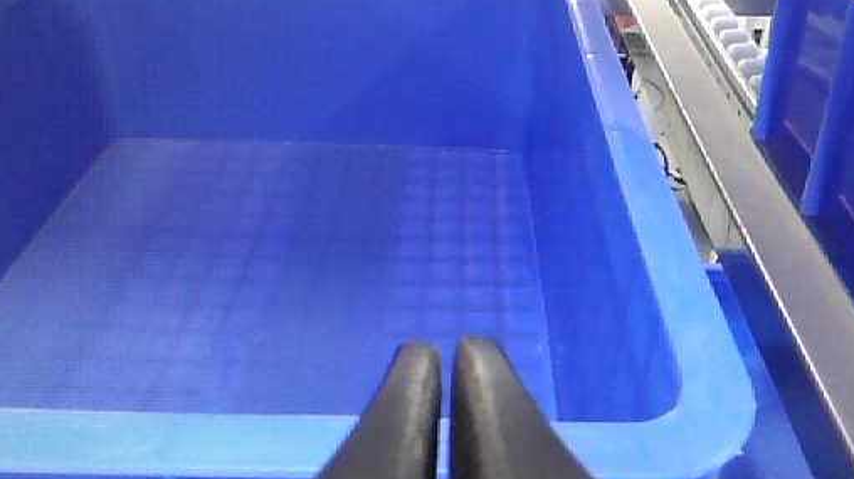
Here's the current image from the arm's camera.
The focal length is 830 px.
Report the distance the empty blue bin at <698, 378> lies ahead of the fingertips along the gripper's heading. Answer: 5.7 cm
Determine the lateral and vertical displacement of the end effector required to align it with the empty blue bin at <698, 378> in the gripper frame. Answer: Right 5.6 cm, down 3.7 cm
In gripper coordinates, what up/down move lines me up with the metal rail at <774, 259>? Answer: Down 11.2 cm
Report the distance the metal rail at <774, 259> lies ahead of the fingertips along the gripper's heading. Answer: 26.5 cm
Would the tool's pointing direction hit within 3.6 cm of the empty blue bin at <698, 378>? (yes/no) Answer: No
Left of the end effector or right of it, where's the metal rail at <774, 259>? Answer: Right
